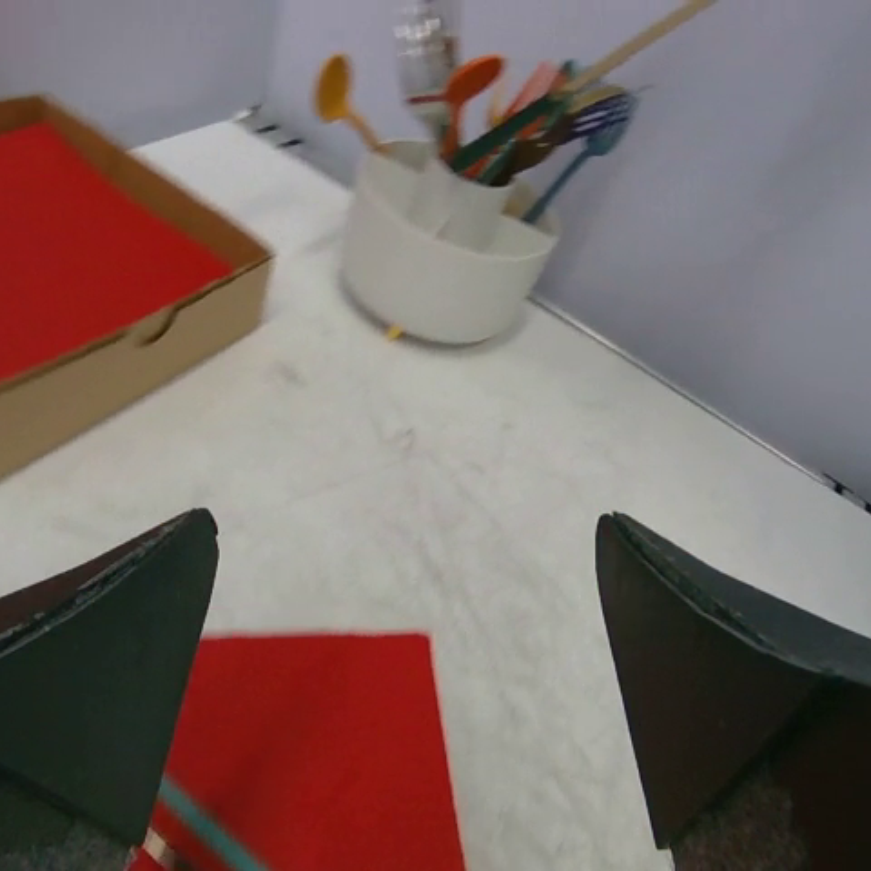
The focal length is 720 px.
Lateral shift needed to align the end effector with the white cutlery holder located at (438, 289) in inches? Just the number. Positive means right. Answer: 0.2
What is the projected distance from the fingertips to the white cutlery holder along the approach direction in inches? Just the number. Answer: 11.9
